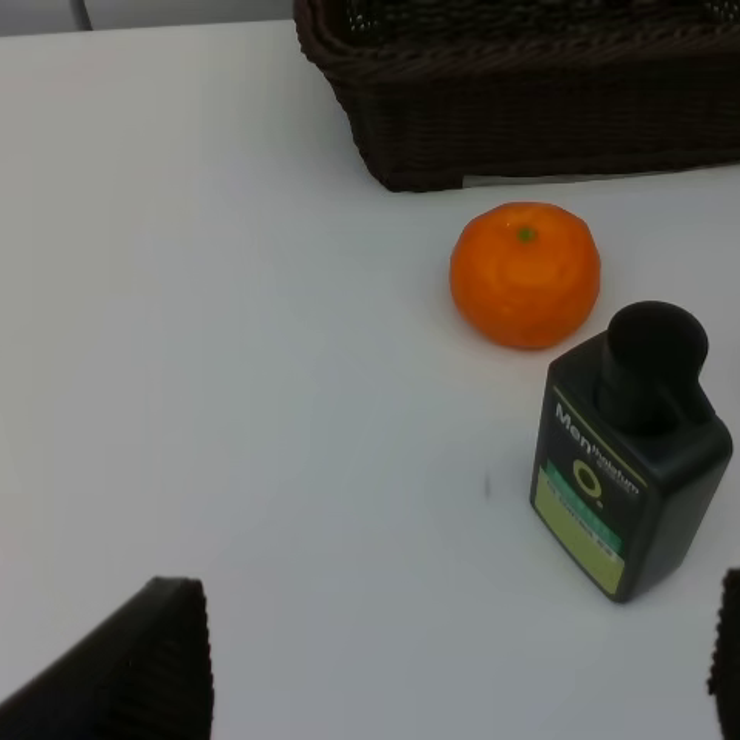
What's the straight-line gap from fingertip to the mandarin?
about 12.7 inches
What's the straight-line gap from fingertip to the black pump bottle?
about 8.0 inches
